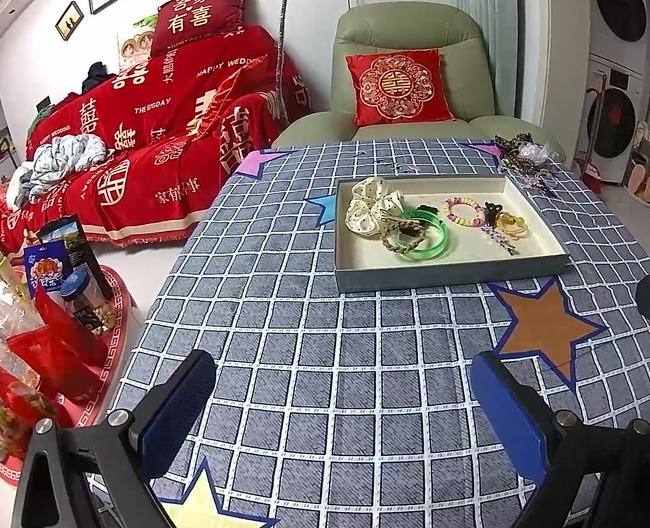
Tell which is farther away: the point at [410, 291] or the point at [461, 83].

The point at [461, 83]

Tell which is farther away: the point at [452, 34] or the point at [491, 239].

The point at [452, 34]

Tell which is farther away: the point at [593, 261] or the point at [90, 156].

The point at [90, 156]

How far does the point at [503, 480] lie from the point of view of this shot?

166 millimeters

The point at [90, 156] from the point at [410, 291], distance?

2052 millimeters

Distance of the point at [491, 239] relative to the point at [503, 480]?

303 millimeters

